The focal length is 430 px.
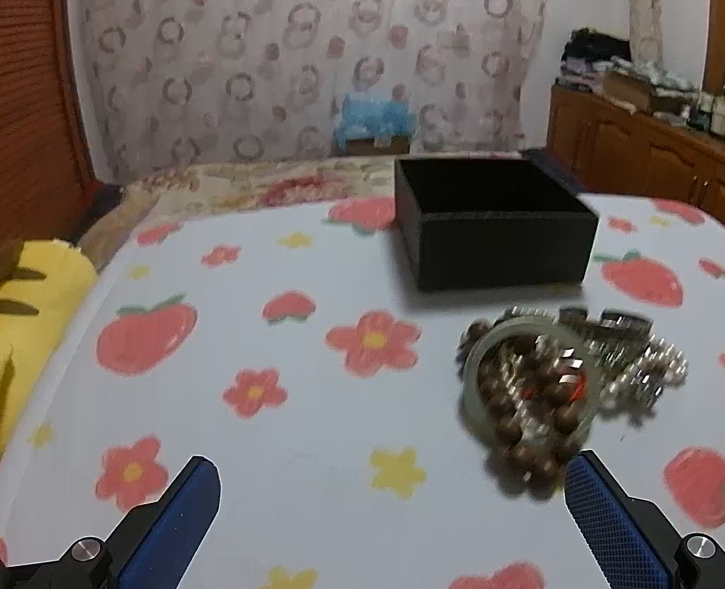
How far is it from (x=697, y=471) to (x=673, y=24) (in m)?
2.34

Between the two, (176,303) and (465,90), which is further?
(465,90)

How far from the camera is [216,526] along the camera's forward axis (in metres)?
0.16

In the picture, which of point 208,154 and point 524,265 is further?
point 208,154

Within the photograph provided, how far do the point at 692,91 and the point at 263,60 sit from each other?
1.94 metres

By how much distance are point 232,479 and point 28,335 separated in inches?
18.54

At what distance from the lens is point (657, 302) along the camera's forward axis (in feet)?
0.88

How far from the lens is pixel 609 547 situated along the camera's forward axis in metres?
0.07

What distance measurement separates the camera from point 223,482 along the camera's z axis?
17.6cm

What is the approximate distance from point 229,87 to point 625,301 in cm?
206.6

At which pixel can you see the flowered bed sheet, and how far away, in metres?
(323, 393), 0.220 metres

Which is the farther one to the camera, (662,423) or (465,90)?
(465,90)

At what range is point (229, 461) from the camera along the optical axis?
0.609 feet

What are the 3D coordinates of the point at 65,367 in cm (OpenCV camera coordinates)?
(-21.1, 4.5, 24.6)

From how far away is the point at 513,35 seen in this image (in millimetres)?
1807

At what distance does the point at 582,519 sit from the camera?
0.09m

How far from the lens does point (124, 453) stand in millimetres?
189

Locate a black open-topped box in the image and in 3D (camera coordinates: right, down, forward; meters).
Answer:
(494,222), at (0.081, -0.046, 0.256)

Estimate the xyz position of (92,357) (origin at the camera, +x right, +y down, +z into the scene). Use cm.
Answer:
(-18.9, 3.8, 25.3)

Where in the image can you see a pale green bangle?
[480, 372]
